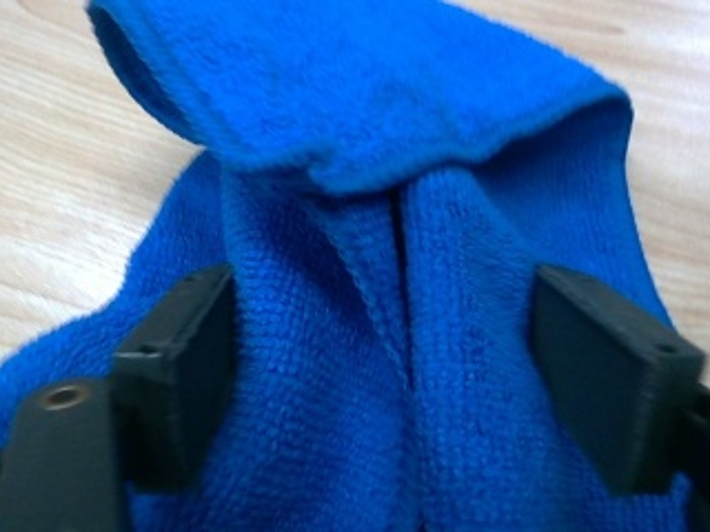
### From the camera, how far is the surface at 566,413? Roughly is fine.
~79 millimeters

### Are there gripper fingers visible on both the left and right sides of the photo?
Yes, a dark gripper finger is visible on each side.

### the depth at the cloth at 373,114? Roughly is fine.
~94 millimeters

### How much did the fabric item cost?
The photo can't show what it cost, so I can't tell.

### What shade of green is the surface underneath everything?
It's not green; it's light wood-coloured.

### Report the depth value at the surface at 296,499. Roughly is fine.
~81 millimeters

